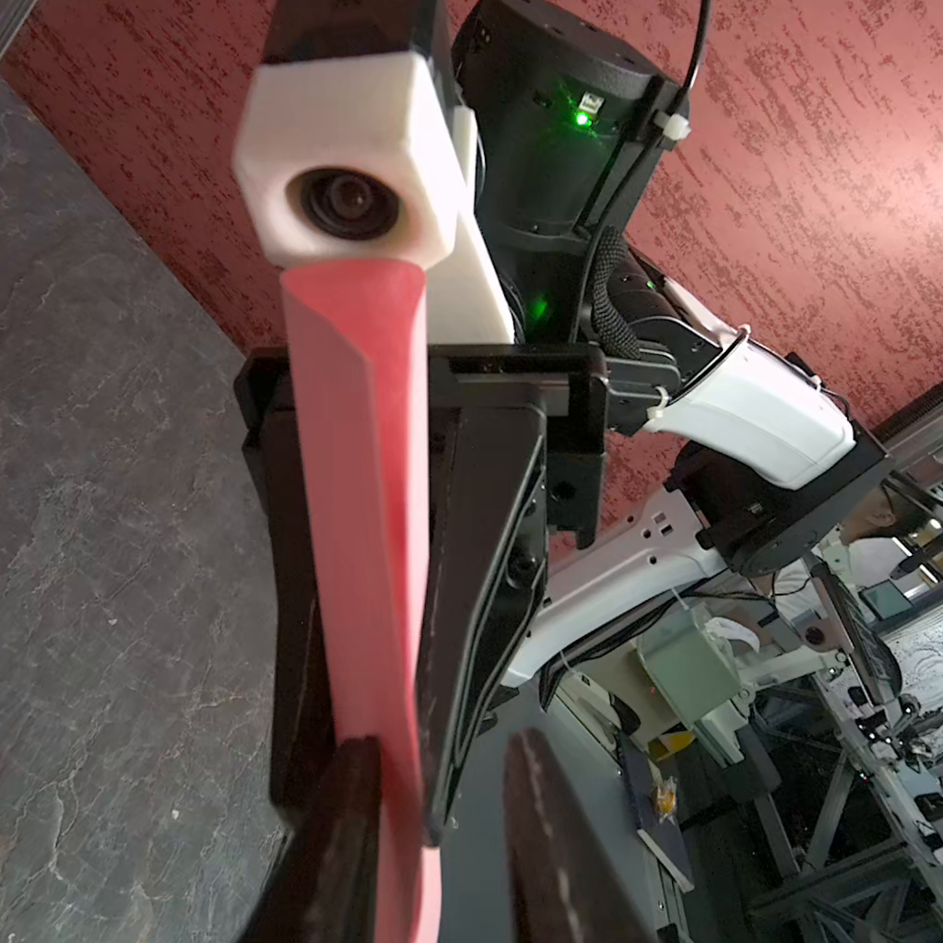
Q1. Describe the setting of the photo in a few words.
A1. An indoor robotics workspace

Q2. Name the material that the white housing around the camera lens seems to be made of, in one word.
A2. Plastic

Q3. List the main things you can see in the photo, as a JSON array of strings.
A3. ["robot arm", "black gripper", "camera in a white housing", "long pink object", "cables", "green indicator light", "reddish patterned surface", "grey surface", "metal frame", "person in the background"]

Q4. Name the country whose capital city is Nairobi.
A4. Kenya

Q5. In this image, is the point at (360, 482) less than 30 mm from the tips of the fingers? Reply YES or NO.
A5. NO

